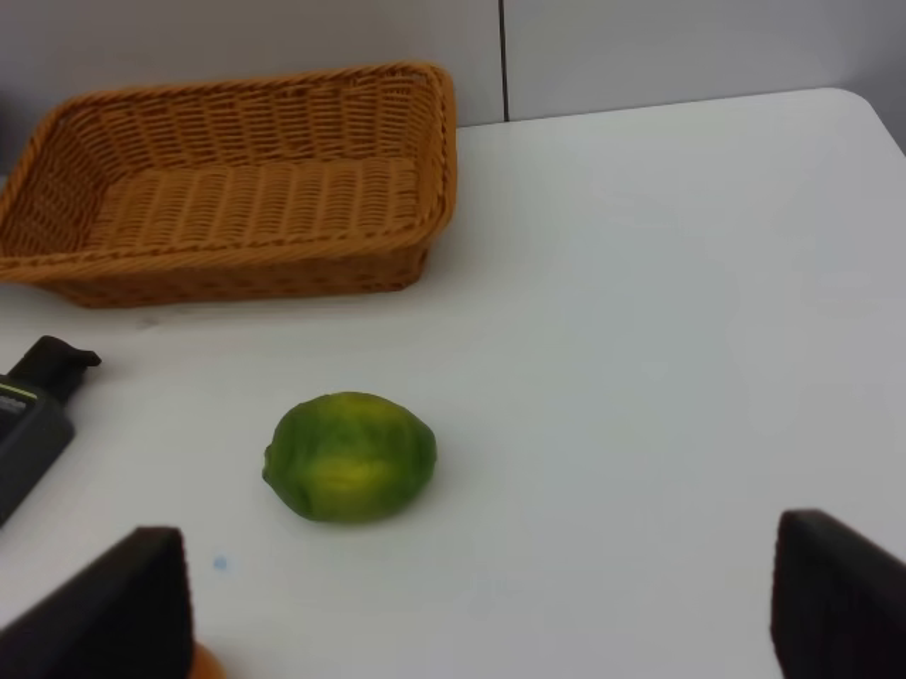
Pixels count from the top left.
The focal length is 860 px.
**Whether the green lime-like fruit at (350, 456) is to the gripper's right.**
no

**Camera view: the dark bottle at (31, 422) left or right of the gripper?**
left

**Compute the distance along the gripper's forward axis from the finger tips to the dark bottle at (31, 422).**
314 mm

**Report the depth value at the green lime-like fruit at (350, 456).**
396 mm

